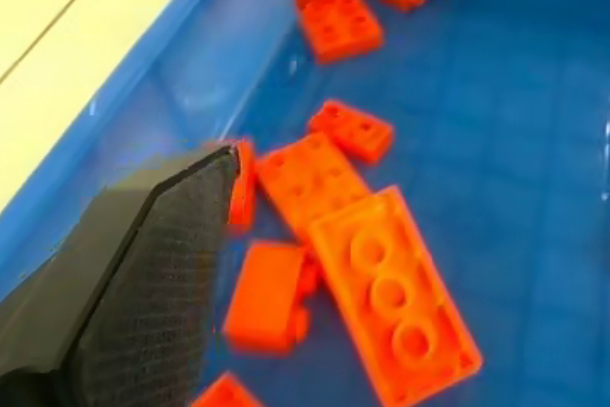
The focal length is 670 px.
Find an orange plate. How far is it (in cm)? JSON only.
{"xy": [414, 343], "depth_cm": 19.7}
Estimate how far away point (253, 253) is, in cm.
21.5
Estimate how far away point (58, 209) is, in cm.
18.0
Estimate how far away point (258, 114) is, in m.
0.277
